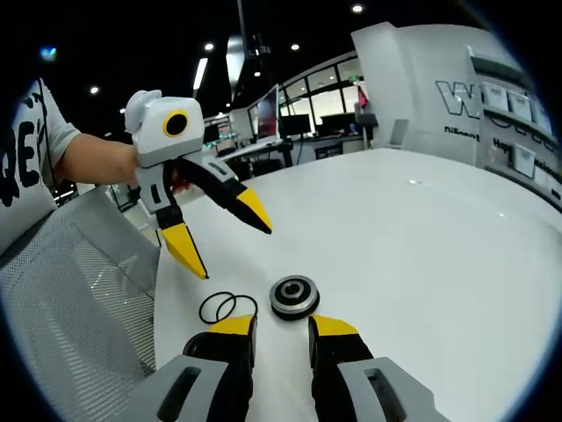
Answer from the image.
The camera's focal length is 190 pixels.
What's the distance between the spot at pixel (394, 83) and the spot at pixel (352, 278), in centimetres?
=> 232.9 centimetres
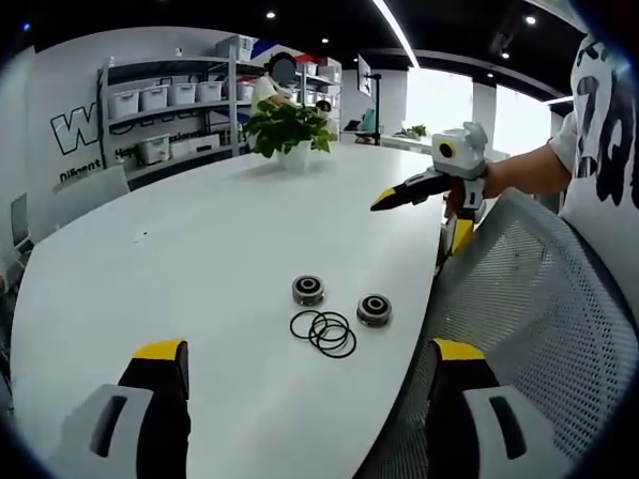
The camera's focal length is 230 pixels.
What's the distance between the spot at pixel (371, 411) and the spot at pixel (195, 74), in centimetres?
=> 326.3 centimetres
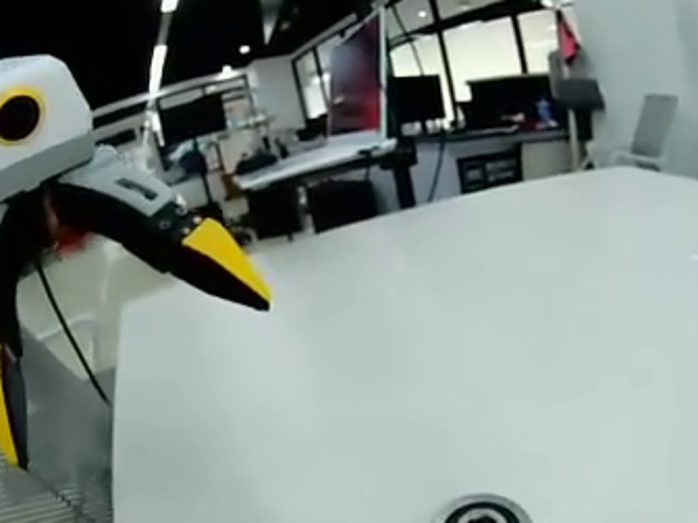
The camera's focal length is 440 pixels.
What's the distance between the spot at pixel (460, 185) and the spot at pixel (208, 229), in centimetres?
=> 187.0 centimetres
